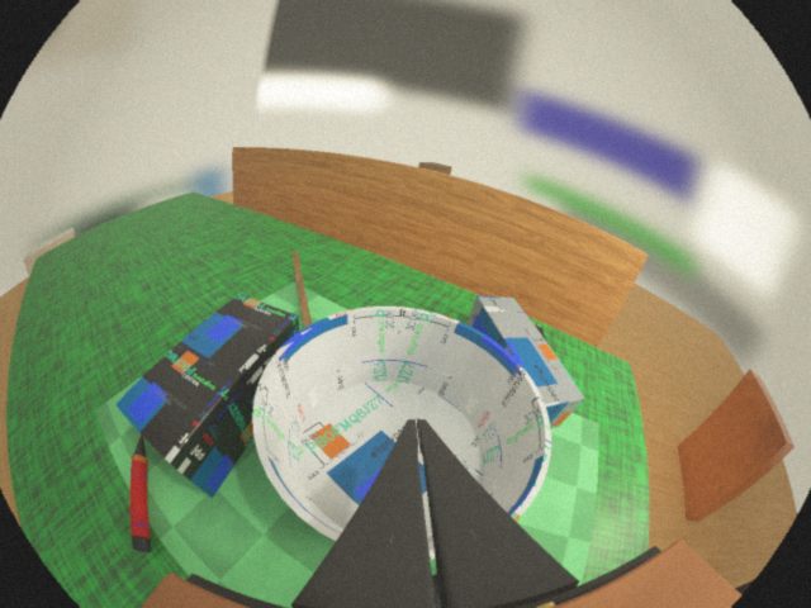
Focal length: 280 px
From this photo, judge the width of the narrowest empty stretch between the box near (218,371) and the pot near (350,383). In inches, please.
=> 0.9 inches
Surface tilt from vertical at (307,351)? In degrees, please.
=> 9 degrees
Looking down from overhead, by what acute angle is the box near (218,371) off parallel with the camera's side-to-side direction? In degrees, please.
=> 75 degrees
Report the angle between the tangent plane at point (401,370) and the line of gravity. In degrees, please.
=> 9 degrees
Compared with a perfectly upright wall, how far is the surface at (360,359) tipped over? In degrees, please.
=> 9 degrees
